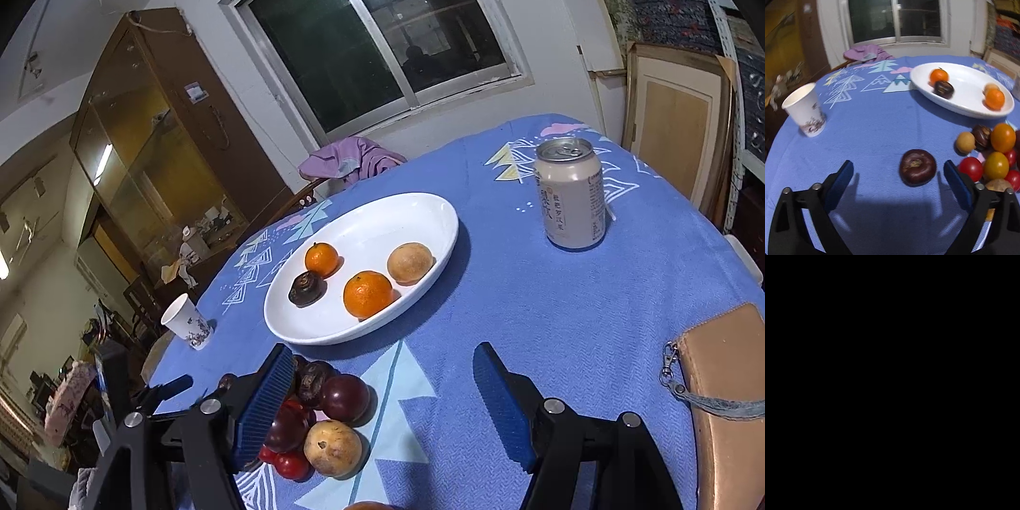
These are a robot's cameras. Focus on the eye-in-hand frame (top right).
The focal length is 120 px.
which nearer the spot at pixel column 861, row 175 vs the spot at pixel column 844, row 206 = the spot at pixel column 844, row 206
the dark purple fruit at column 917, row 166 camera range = 0.117 meters
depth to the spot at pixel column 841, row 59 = 1.118 meters
